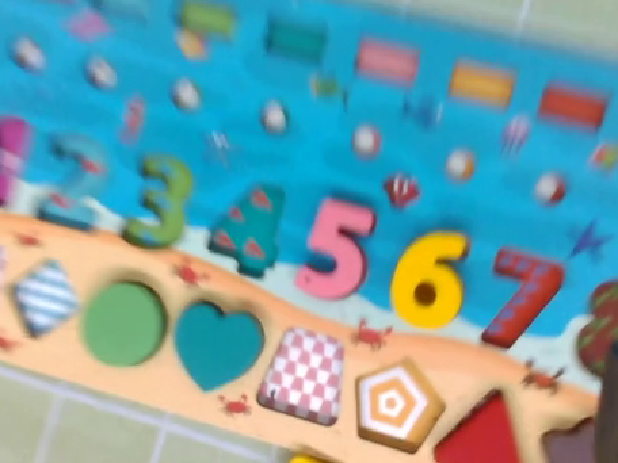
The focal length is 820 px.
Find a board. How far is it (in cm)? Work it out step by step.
Location: (353, 233)
Opposite edges: (308, 452), (414, 17)
Size in pixels = sqrt((414 - 308)^2 + (452 - 17)^2) = 448 px
Actual size ≈ 19.1 cm
Depth = focal length * actual size / size in pixels = 820 * 19.1 / 448 = 35.0 cm
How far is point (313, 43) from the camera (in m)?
0.354
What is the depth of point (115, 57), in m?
0.361
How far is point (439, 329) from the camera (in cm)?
34.4
